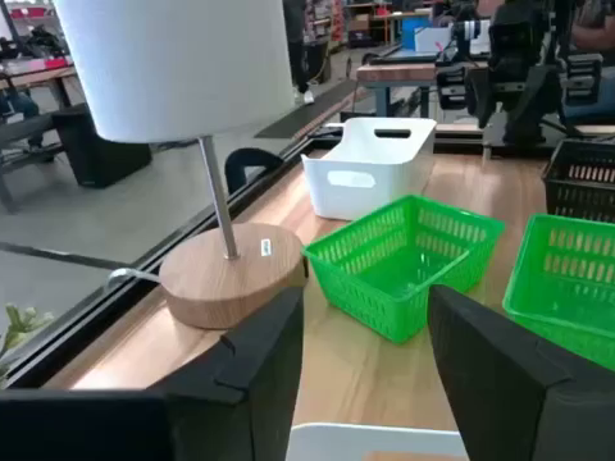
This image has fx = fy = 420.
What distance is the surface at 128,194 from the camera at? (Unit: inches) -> 130.1
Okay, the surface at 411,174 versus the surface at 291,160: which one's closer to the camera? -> surface at 411,174
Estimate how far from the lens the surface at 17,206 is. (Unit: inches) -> 130.8
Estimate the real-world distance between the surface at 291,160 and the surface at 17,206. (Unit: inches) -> 134.3
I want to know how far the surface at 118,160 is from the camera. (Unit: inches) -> 141.9
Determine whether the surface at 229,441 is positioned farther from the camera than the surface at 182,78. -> no
